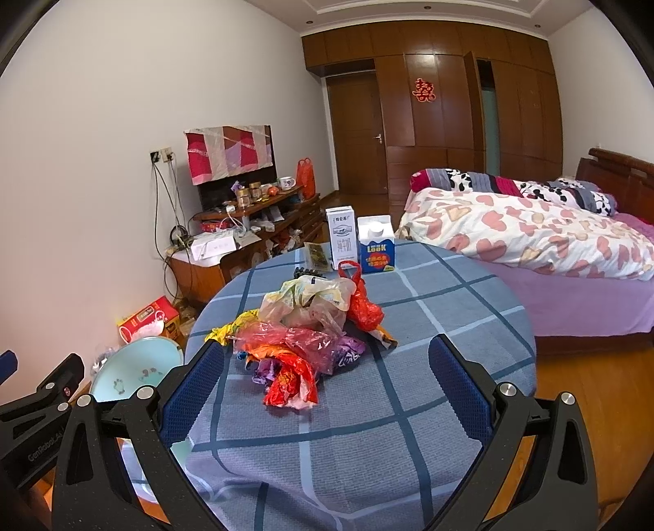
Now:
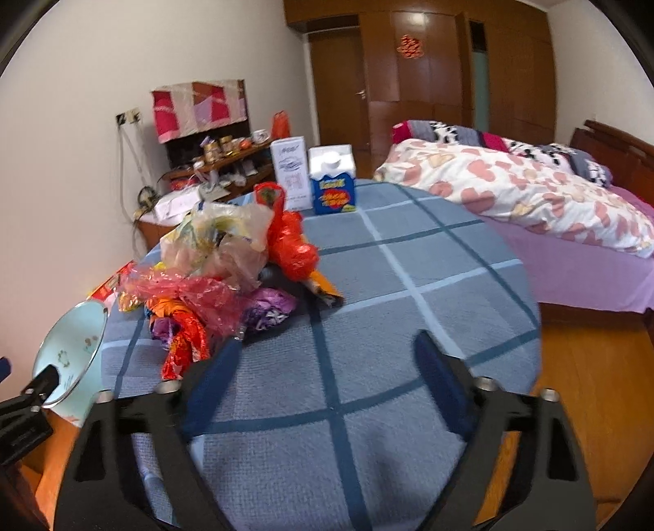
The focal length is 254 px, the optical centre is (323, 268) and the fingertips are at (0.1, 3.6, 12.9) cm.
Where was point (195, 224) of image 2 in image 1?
[300, 290]
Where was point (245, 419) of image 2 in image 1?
[339, 427]
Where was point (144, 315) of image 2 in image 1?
[234, 355]
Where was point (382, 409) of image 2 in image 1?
[431, 412]
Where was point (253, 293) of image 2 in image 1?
[337, 340]
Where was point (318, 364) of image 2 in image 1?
[384, 388]
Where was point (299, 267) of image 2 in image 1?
[371, 322]
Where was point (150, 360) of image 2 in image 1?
[245, 391]
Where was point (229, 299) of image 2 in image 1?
[327, 345]
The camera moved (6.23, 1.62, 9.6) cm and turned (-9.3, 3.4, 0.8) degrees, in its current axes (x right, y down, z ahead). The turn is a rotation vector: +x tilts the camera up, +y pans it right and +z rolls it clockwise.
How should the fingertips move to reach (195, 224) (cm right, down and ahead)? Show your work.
Match in image 1: (300, 290)
Lens distortion: too large to triangulate
Depth ≈ 19.1 cm
Right of the camera ≈ -10.8 cm
Down from the camera ≈ -3.7 cm
Offset = (right, down, depth) − fingertips = (-10.8, -3.7, 19.1) − (0.1, 3.6, 12.9) = (-10.9, -7.3, 6.2) cm
Between the fingers? no
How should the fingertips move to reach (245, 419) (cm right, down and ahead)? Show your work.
Match in image 1: (339, 427)
Lens distortion: too large to triangulate
Depth ≈ 15.6 cm
Right of the camera ≈ -5.8 cm
Down from the camera ≈ 11.2 cm
Offset = (right, down, depth) − fingertips = (-5.8, 11.2, 15.6) − (0.1, 3.6, 12.9) = (-5.9, 7.6, 2.7) cm
Between the fingers? no
